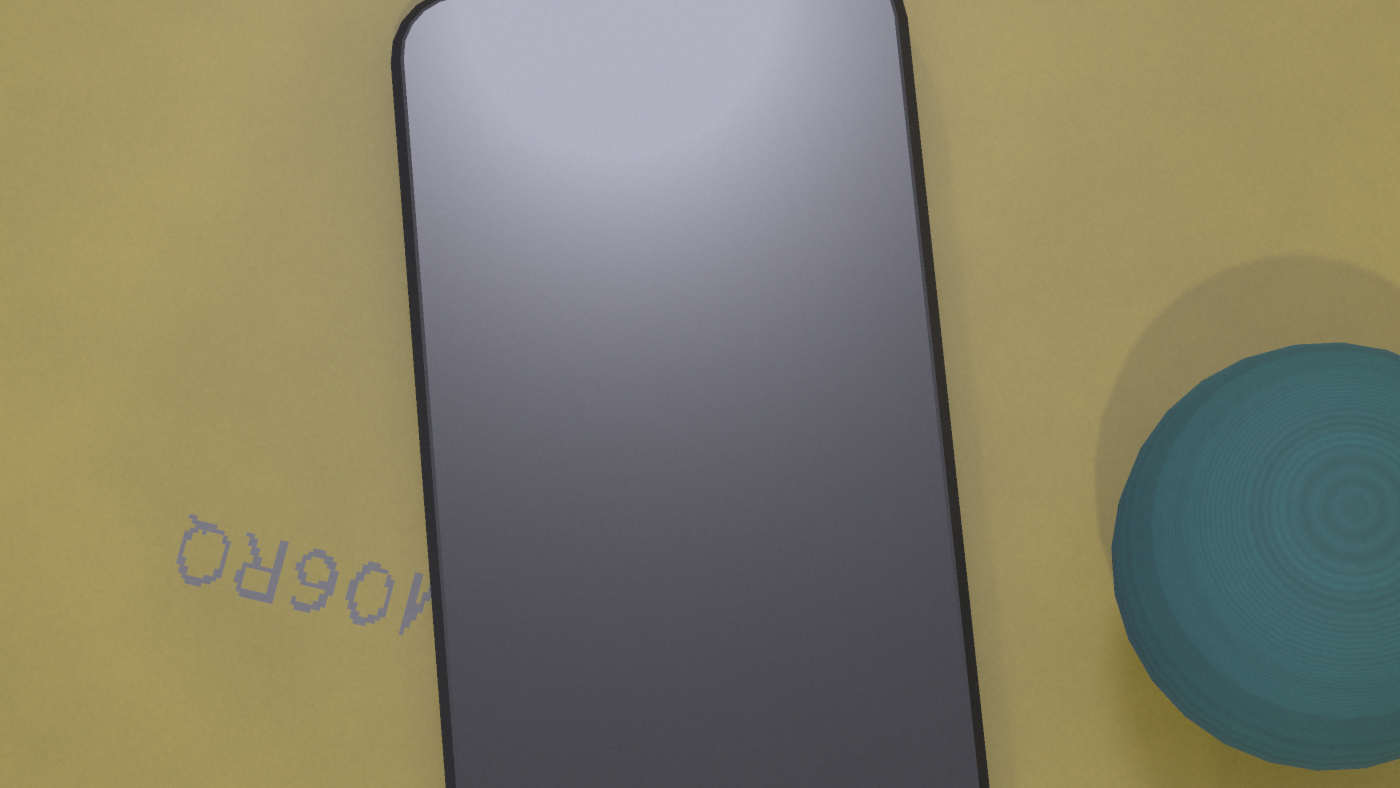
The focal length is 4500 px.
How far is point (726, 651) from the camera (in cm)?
61.5
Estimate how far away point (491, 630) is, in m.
0.616
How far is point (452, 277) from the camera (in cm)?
62.8
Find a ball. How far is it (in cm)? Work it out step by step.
Location: (1273, 556)
Edge pixels: (1255, 355), (1255, 756)
Span in pixels = 756 - 355 = 401 px
Real span ≈ 5.2 cm
Depth = focal length × real span / span in pixels = 4500 × 5.2 / 401 = 58.4 cm
